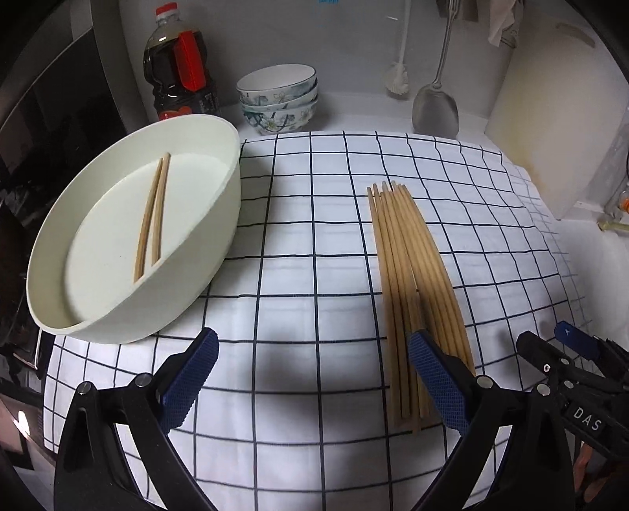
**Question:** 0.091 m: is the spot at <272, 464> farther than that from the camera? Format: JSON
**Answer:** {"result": true}

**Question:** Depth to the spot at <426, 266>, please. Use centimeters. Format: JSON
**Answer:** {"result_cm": 20.6}

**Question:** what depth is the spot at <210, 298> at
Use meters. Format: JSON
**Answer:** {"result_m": 0.192}

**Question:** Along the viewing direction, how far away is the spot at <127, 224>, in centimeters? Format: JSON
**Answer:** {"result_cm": 21.2}

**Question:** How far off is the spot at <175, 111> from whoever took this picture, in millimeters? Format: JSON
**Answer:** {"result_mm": 243}

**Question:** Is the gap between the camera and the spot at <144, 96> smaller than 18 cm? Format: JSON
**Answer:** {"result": false}

